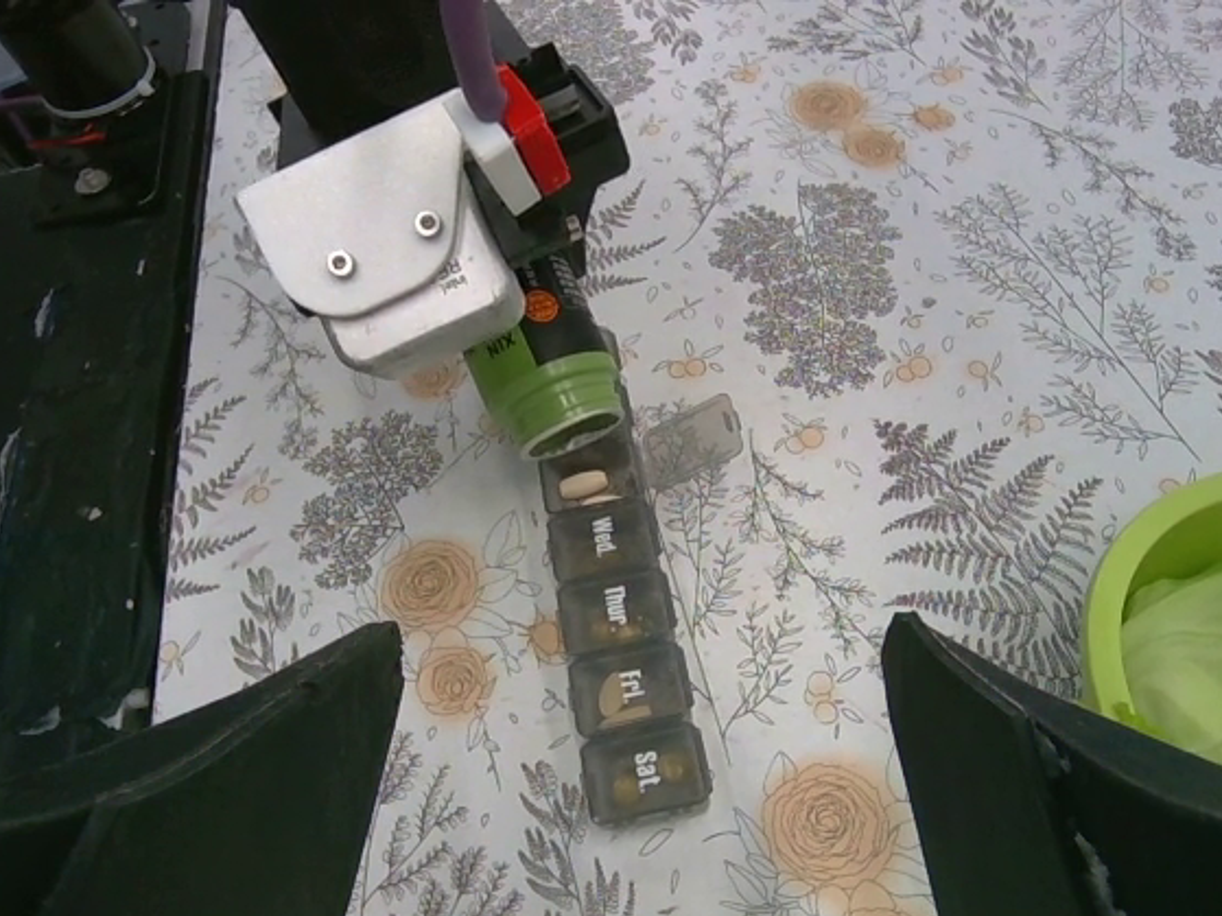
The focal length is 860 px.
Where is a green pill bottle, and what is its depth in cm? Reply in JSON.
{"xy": [545, 377], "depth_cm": 28.9}
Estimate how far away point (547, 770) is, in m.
0.298
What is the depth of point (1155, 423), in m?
0.344
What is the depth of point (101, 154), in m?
0.475
